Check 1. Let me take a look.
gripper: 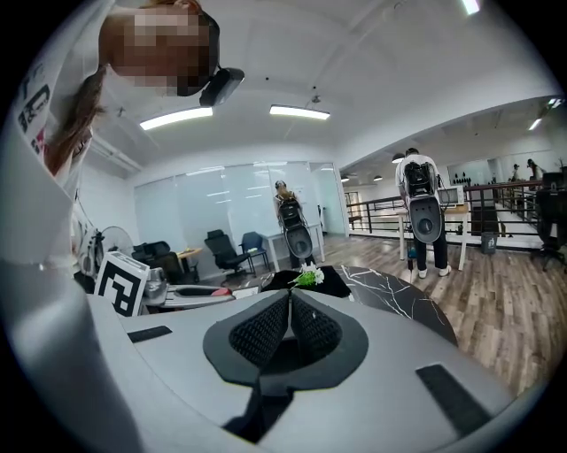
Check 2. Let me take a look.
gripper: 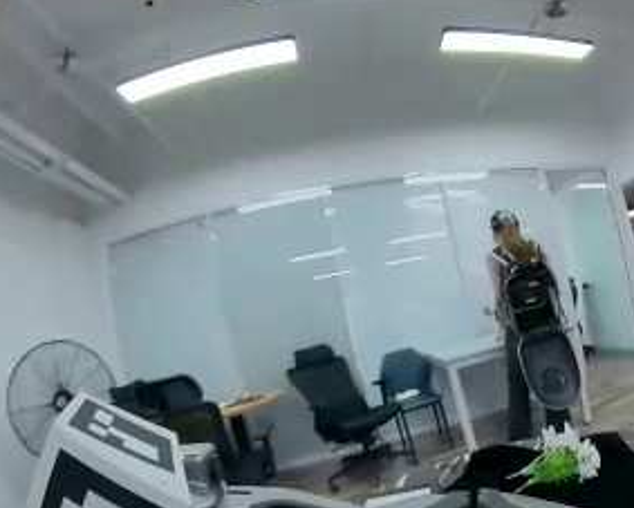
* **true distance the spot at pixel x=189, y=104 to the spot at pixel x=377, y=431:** 3.6 meters
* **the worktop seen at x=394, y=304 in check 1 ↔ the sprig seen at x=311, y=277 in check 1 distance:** 0.3 meters
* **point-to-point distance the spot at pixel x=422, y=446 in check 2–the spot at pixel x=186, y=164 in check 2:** 3.3 meters
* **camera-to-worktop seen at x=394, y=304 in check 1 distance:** 0.3 meters
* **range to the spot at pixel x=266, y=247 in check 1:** 3.0 meters
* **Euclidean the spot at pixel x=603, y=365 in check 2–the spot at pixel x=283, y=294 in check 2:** 3.5 meters
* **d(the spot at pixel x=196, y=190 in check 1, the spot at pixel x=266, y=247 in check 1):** 2.0 meters
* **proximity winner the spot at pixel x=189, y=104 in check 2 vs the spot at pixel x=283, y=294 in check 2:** The spot at pixel x=283, y=294 in check 2
